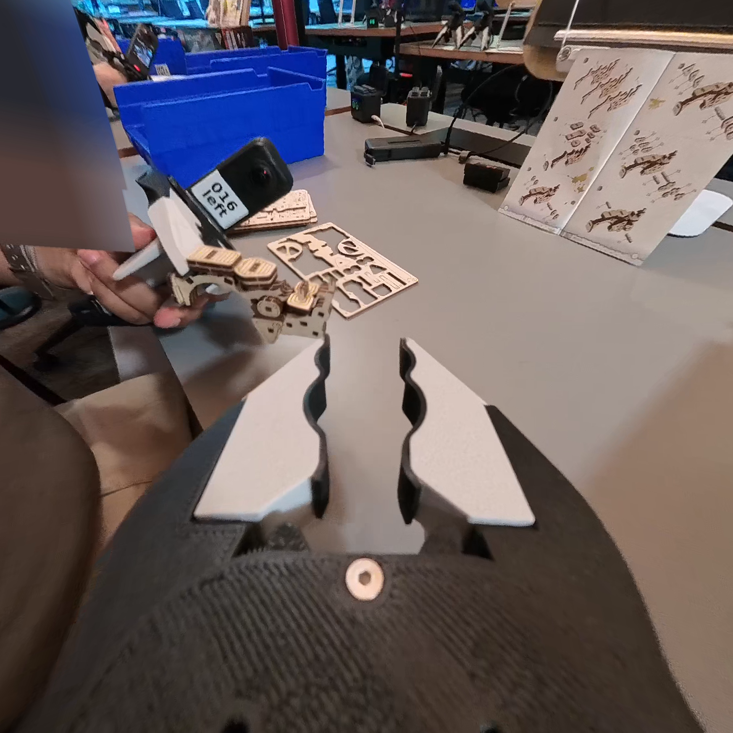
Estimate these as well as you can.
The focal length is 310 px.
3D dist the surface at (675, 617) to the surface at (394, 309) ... 0.25 m
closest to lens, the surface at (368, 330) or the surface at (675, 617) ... the surface at (675, 617)
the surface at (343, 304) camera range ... 0.29 m
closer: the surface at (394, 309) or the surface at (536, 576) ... the surface at (536, 576)
